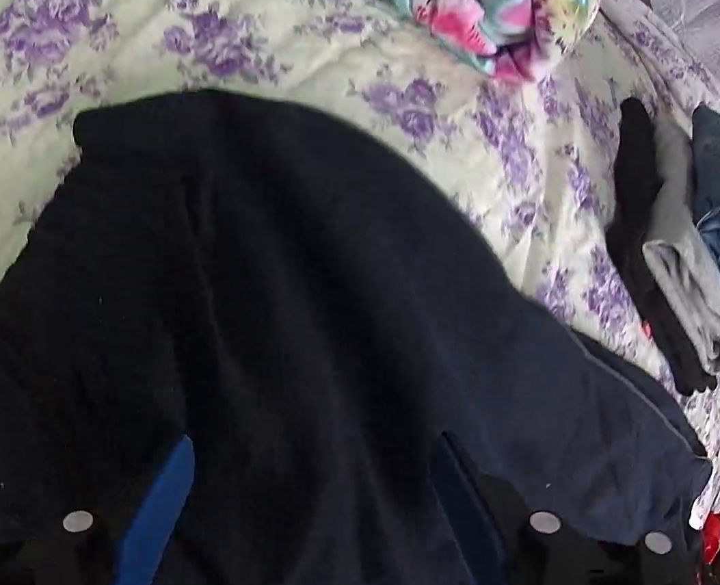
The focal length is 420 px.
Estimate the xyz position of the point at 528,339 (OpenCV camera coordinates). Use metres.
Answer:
(0.095, 0.024, 0.220)

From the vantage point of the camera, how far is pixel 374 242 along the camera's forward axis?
163mm

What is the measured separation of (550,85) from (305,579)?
364 mm

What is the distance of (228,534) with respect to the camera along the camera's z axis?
0.13 meters

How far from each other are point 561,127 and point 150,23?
28.5cm

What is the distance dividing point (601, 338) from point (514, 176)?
0.478ft

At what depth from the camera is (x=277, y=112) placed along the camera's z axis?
16.0cm

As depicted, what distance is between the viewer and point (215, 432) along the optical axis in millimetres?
134

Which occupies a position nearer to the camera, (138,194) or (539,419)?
(138,194)

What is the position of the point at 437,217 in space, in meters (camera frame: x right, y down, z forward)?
(0.037, -0.035, 0.192)

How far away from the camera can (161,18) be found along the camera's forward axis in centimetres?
15.3

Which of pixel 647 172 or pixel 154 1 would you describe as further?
pixel 647 172

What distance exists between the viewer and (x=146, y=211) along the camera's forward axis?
138mm

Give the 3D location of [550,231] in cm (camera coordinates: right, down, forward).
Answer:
(13.0, -4.3, 26.3)

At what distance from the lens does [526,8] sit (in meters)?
0.18

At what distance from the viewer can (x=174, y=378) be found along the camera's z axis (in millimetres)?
130

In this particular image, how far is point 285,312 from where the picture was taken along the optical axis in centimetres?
15.0

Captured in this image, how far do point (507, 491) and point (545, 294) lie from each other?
0.20 meters

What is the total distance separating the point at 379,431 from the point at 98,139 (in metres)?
0.16

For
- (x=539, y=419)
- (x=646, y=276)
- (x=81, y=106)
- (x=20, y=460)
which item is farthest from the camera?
(x=646, y=276)

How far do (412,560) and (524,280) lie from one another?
172mm

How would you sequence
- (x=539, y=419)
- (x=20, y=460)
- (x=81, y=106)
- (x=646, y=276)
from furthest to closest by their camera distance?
(x=646, y=276), (x=539, y=419), (x=81, y=106), (x=20, y=460)

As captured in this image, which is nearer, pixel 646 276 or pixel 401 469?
pixel 401 469
